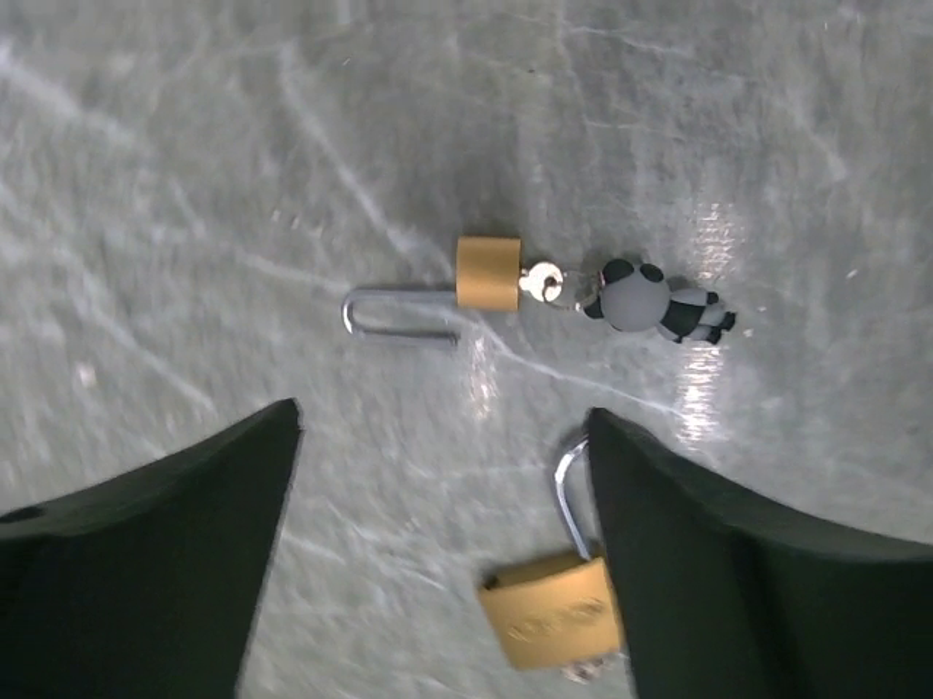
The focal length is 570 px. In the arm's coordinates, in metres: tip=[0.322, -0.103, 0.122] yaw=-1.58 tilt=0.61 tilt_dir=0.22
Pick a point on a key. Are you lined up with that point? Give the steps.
Key: at (543, 281)
Spot straight below the gripper: (492, 325)
Gap right in the picture: about 0.021 m
Gap up in the picture: about 0.021 m
Picture right, in the arm's axes = (cos(yaw), sin(yaw)) = (cos(-1.58), sin(-1.58)) = (-0.009, -1.000)
Picture up, in the arm's axes = (-sin(yaw), cos(yaw)) = (1.000, -0.009)
Move = gap right * picture right + gap up * picture up = 0.021 * (-0.009, -1.000) + 0.021 * (1.000, -0.009) = (0.021, -0.021) m
Target = tip + move = (0.322, -0.103) + (0.021, -0.021) = (0.343, -0.124) m
Length of the move = sqrt(0.021^2 + (-0.021)^2) = 0.030 m
Lined up (within 0.02 m)? 0.030 >= 0.02, so no
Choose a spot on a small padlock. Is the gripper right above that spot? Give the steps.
Small padlock: at (489, 271)
Spot straight below the gripper: (492, 325)
Gap right in the picture: about 0.000 m
Gap up in the picture: about 0.026 m
Picture right, in the arm's axes = (cos(yaw), sin(yaw)) = (cos(-1.58), sin(-1.58)) = (-0.009, -1.000)
Picture up, in the arm's axes = (-sin(yaw), cos(yaw)) = (1.000, -0.009)
Move = gap right * picture right + gap up * picture up = 0.000 * (-0.009, -1.000) + 0.026 * (1.000, -0.009) = (0.026, 0.000) m
Target = tip + move = (0.322, -0.103) + (0.026, 0.000) = (0.348, -0.103) m
Length of the move = sqrt(0.026^2 + 0.000^2) = 0.026 m
Lined up (within 0.02 m)? 0.026 >= 0.02, so no
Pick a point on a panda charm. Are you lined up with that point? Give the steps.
Panda charm: at (642, 302)
Spot straight below the gripper: (492, 325)
Gap right in the picture: about 0.060 m
Gap up in the picture: about 0.017 m
Picture right, in the arm's axes = (cos(yaw), sin(yaw)) = (cos(-1.58), sin(-1.58)) = (-0.009, -1.000)
Picture up, in the arm's axes = (-sin(yaw), cos(yaw)) = (1.000, -0.009)
Move = gap right * picture right + gap up * picture up = 0.060 * (-0.009, -1.000) + 0.017 * (1.000, -0.009) = (0.016, -0.060) m
Target = tip + move = (0.322, -0.103) + (0.016, -0.060) = (0.338, -0.163) m
Length of the move = sqrt(0.016^2 + (-0.060)^2) = 0.062 m
Lined up (within 0.02 m)? 0.062 >= 0.02, so no
